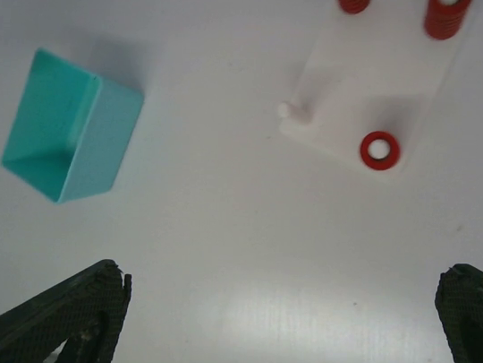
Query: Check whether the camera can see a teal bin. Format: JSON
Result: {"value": true}
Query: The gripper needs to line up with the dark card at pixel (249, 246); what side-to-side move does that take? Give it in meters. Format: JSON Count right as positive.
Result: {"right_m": null}
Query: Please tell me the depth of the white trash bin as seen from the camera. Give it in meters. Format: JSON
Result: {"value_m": null}
